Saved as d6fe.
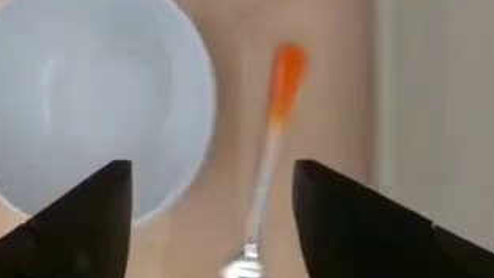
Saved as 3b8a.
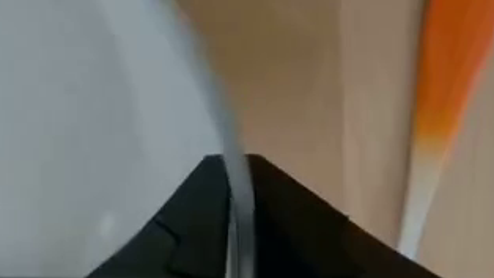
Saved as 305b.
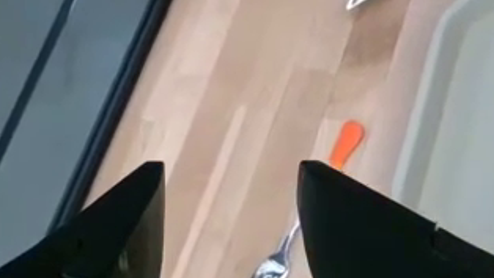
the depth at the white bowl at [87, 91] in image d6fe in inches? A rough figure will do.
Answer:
13 inches.
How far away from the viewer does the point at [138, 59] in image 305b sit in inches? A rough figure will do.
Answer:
25 inches.
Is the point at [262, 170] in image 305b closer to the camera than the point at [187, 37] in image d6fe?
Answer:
No.
